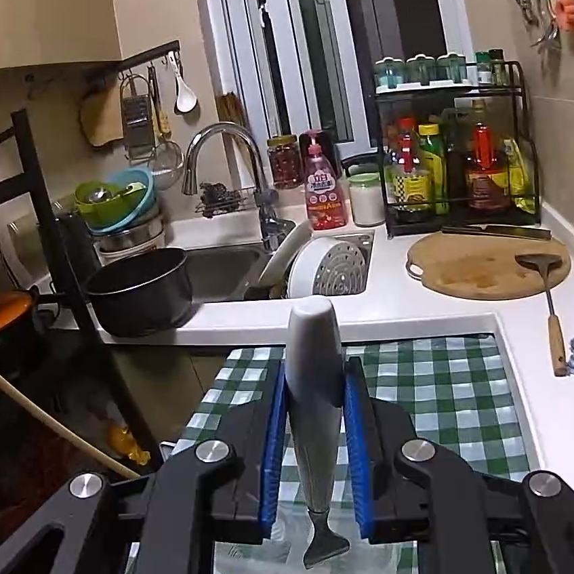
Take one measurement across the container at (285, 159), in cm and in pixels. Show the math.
True size ≈ 16.4 cm
Edges: (280, 136), (291, 188)
Size in the image = sqrt((291 - 280)^2 + (188 - 136)^2) = 53 px
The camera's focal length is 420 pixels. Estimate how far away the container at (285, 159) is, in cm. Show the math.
Depth = focal length * true size / size in the image = 420 * 16.4 / 53 = 130.0 cm
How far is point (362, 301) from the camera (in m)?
0.78
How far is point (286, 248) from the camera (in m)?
0.95
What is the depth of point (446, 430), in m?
0.51
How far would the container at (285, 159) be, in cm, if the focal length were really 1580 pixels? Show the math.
Depth = focal length * true size / size in the image = 1580 * 16.4 / 53 = 488.9 cm
